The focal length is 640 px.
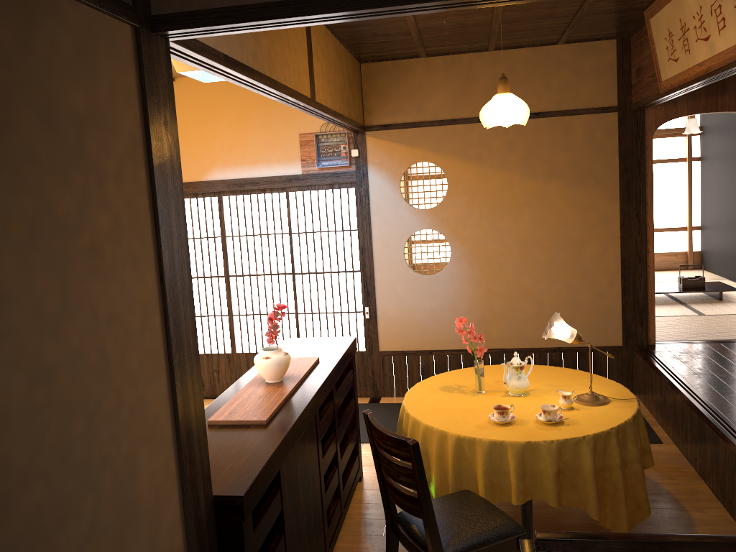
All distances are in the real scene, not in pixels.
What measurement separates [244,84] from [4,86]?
1.63 metres

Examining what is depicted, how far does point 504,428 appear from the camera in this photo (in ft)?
10.6

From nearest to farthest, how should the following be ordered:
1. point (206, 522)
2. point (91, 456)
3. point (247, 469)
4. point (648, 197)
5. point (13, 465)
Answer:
point (13, 465), point (91, 456), point (206, 522), point (247, 469), point (648, 197)

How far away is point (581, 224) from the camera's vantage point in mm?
5478

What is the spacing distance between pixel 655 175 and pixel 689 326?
8.12 m

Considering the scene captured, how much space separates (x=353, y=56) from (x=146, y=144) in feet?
12.3

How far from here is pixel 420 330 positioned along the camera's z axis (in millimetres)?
5809

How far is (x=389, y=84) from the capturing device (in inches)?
220

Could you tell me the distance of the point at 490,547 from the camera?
2694 millimetres

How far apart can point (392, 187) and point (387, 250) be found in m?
0.56

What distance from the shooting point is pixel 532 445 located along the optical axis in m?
3.06

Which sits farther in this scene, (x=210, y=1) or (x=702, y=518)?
(x=702, y=518)

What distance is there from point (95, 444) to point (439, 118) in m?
4.55

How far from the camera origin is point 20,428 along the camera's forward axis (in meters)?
1.27

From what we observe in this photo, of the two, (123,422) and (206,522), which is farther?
(206,522)

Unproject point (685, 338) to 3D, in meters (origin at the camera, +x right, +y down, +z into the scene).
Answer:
(2.82, 0.72, 5.66)

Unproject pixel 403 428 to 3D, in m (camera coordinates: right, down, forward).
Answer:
(0.20, 0.97, 3.62)

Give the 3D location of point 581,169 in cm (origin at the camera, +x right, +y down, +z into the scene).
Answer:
(181, -75, 543)

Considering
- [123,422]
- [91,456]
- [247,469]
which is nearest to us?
[91,456]

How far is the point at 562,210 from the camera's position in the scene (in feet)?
18.0

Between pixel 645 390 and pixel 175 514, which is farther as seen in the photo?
pixel 645 390

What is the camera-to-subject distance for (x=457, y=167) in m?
5.58

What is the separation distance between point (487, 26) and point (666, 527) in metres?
3.43
